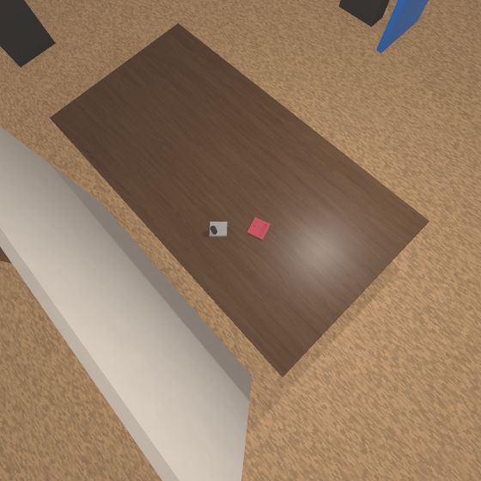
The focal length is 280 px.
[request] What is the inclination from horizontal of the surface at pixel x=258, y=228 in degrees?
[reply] 3°.
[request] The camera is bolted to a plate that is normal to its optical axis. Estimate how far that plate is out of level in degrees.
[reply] 16°.
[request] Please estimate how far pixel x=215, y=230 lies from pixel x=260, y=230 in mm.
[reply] 185 mm.
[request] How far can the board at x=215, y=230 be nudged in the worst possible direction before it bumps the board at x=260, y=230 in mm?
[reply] 83 mm.
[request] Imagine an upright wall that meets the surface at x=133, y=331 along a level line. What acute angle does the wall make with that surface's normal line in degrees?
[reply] 90°.
